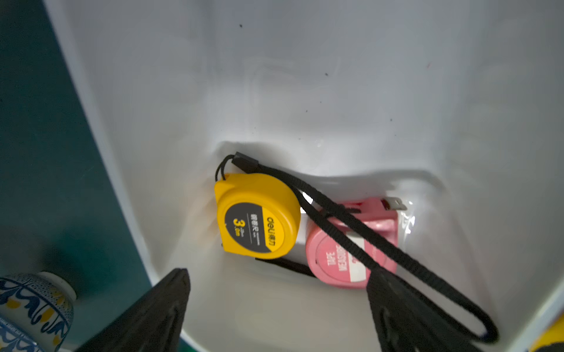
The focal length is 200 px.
The width of the tape measure at pixel <259, 216> is 5.3 centimeters.
The depth of the tape measure at pixel <259, 216> is 11.8 centimeters.
